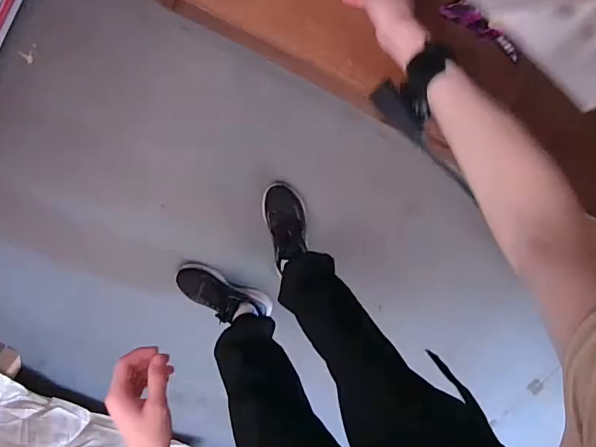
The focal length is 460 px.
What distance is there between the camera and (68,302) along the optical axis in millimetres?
1119

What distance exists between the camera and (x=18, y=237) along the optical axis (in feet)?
3.536

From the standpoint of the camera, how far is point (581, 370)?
226 millimetres

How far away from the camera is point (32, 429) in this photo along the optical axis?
3.182ft

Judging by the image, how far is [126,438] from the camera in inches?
16.15

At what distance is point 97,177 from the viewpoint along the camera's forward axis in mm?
1065

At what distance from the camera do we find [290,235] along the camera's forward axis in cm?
113.2

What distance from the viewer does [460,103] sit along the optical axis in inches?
14.38

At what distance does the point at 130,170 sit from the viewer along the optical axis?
106.7 centimetres
